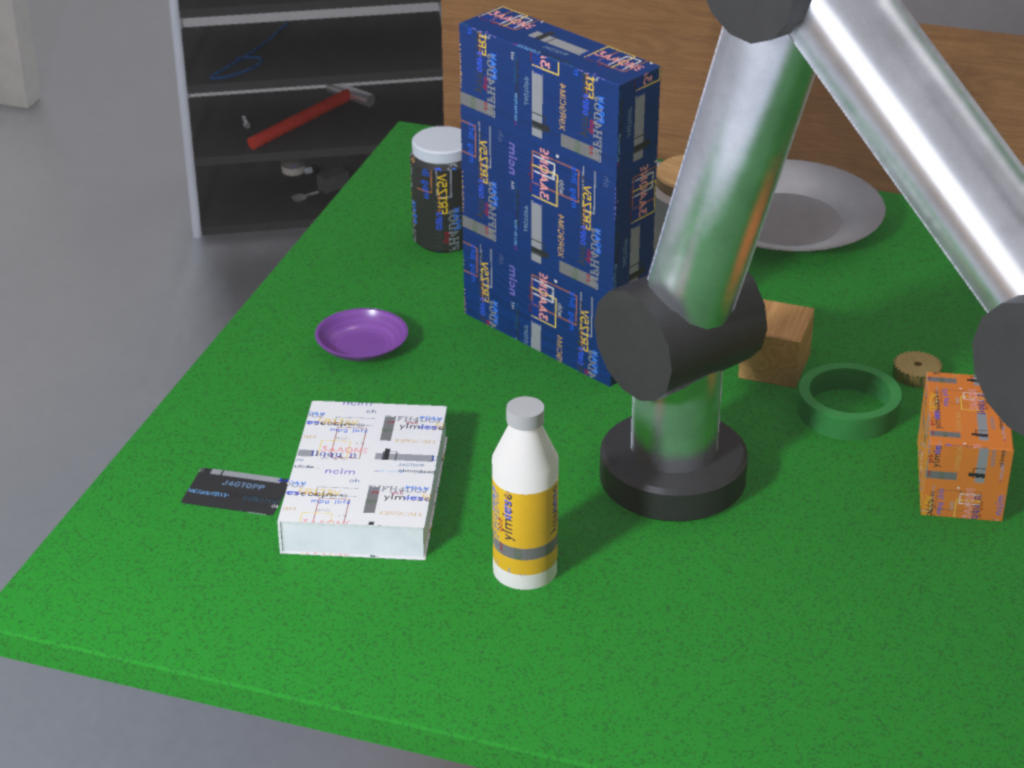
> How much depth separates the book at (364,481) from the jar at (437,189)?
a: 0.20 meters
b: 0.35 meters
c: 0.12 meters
b
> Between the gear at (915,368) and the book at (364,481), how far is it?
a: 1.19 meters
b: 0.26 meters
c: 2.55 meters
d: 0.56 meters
d
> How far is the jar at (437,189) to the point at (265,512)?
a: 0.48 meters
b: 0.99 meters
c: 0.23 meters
a
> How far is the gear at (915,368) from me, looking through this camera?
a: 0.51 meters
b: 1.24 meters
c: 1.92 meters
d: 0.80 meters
c
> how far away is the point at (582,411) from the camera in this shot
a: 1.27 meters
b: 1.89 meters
b
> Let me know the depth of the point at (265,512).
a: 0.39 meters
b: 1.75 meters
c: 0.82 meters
b
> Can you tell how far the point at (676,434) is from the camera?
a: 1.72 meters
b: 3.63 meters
a
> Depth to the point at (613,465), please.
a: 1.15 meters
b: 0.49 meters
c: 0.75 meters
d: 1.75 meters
d
